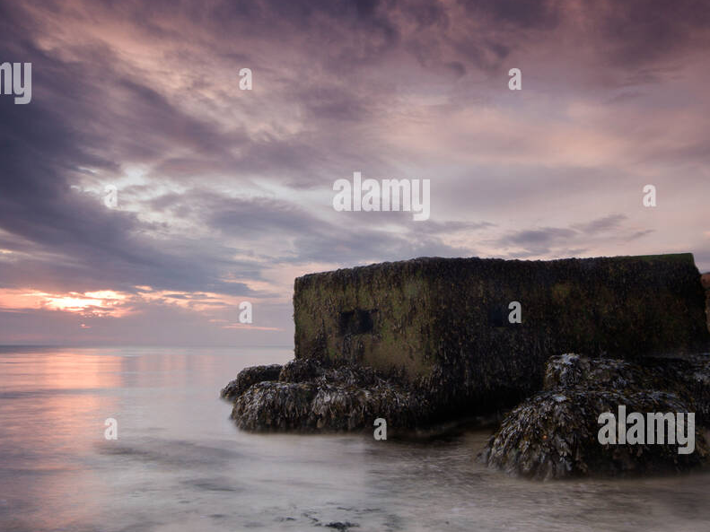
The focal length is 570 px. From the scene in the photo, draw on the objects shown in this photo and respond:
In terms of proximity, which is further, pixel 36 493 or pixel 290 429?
pixel 290 429

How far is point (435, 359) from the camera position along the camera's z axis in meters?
8.10

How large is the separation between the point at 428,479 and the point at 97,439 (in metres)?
5.37

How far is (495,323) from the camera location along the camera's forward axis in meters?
8.54

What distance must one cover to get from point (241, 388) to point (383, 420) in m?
5.44

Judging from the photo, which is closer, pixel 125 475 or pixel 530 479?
pixel 530 479

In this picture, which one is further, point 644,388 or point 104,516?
point 644,388

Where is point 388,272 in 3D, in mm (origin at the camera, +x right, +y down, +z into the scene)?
(528, 95, 8742)

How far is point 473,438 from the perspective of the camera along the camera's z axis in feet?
24.4

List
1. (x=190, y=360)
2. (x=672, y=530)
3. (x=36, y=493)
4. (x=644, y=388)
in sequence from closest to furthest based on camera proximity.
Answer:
(x=672, y=530) < (x=36, y=493) < (x=644, y=388) < (x=190, y=360)

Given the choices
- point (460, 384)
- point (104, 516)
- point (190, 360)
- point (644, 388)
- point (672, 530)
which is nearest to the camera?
point (672, 530)

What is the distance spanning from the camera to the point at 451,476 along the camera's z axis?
5294 millimetres

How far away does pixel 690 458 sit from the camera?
5.16 metres

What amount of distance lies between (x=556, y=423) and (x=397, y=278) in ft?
12.3

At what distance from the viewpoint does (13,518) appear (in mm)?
4542

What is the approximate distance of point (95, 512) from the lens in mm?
4558

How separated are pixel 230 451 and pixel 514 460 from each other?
3.51m

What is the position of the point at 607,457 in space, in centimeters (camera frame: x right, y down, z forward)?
(226, 172, 505)

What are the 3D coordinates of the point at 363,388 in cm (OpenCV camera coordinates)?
(15, 180, 847)

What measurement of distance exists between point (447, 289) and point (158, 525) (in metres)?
5.13

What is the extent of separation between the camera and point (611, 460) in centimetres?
503

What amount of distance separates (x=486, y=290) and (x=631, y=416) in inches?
134

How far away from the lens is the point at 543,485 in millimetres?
4805
